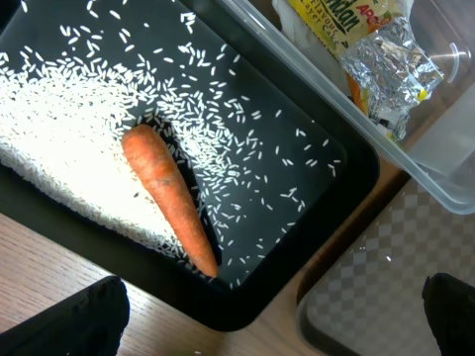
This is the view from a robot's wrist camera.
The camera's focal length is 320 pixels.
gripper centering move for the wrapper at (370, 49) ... Right 2.7in, then up 2.2in
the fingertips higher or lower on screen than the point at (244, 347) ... Higher
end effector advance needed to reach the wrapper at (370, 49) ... 6.6in
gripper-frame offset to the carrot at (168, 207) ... Left 3.0in, then down 2.0in, then forward 5.2in
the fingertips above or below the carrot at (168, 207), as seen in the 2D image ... Below
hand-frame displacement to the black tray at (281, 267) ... Right 0.3in, then down 4.5in, then forward 5.5in
